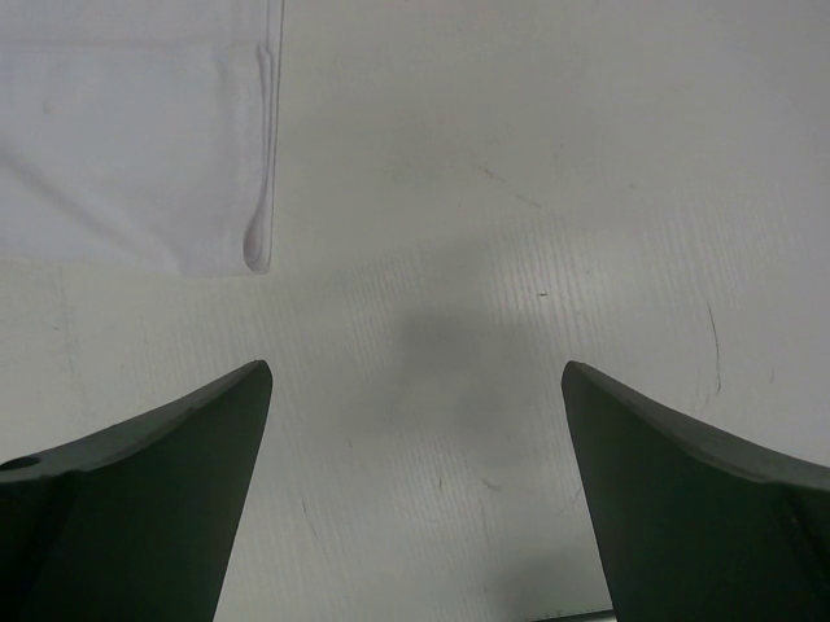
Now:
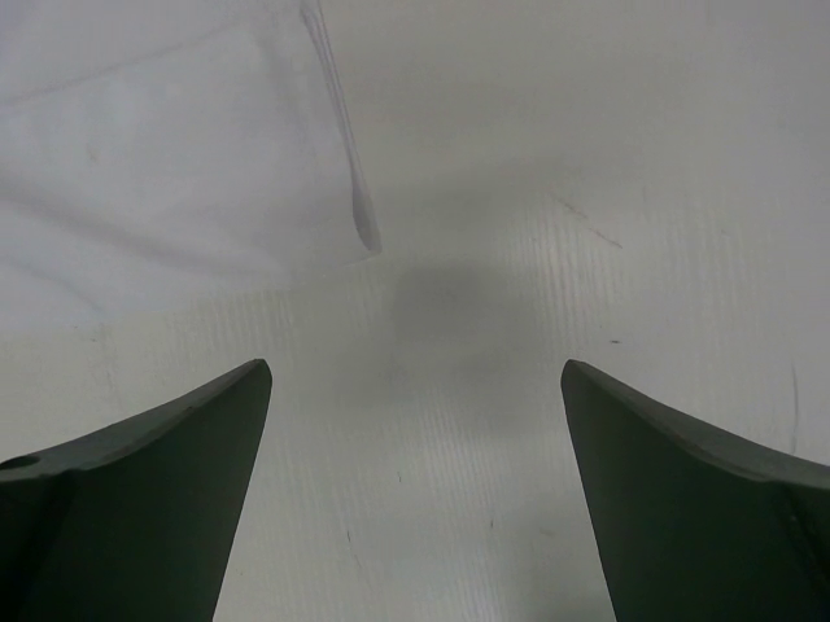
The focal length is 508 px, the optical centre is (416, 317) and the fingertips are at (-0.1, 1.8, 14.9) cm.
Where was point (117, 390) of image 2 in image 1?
[79, 377]
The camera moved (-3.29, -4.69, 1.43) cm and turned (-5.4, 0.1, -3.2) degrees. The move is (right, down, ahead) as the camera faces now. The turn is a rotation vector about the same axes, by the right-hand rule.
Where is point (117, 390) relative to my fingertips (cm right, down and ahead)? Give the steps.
Match in image 1: (79, 377)
Lens distortion: small
Corrected for the turn = (79, 377) rotated by (5.4, -0.1, 3.2) degrees = (78, 310)
Parallax in y = 310 - 390 = -80 px
Pixels from centre = 310 - 317 = -7 px
Depth = (focal length * move down - pixels from centre * move ahead) / parallax = (508 * (-4.69) - (-7) * 1.43) / (-80) = (-2382.52 - (-10.01)) / (-80) = -2372.51 / (-80) = 29.7 cm
Right of the camera ~ -17.7 cm
Down from the camera ~ 4.3 cm
From the fingertips = (right, down, depth) - fingertips = (-17.7, 4.3, 29.7) - (-0.1, 1.8, 14.9) = (-17.6, 2.5, 14.8) cm
Is that point where the fingertips would close? no
